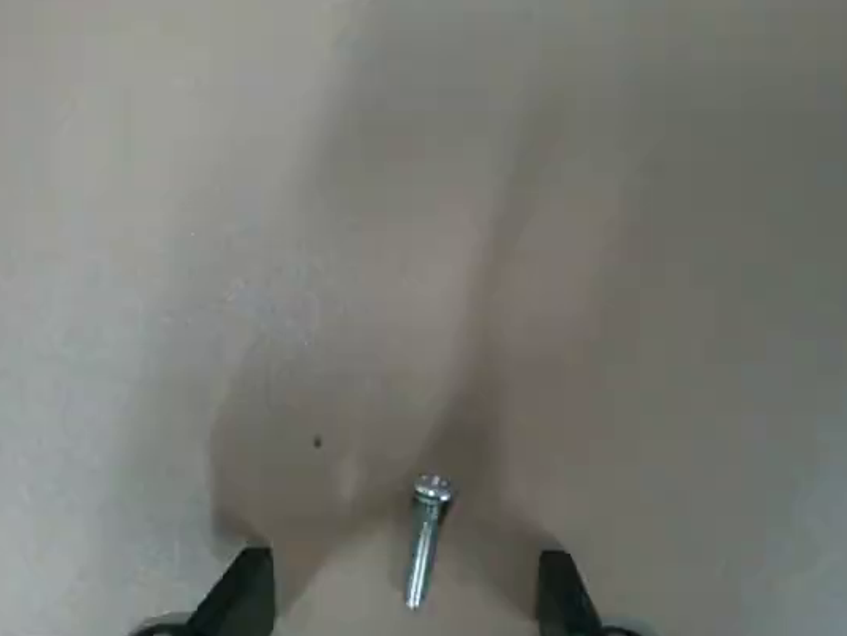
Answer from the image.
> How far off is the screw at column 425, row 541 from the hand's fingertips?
About 1.3 cm from the screw at column 425, row 541.
